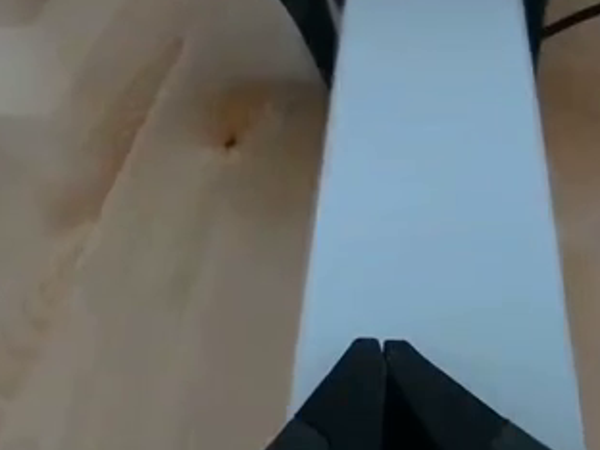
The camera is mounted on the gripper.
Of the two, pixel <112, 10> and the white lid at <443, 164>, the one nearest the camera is the white lid at <443, 164>.
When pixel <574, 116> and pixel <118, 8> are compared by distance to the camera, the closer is pixel <574, 116>.
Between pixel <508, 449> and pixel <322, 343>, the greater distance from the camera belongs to pixel <322, 343>.
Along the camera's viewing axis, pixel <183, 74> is 27.0 centimeters out.
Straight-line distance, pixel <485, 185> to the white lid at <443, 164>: 1.0 centimeters.
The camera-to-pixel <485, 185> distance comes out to 12.6 centimeters.
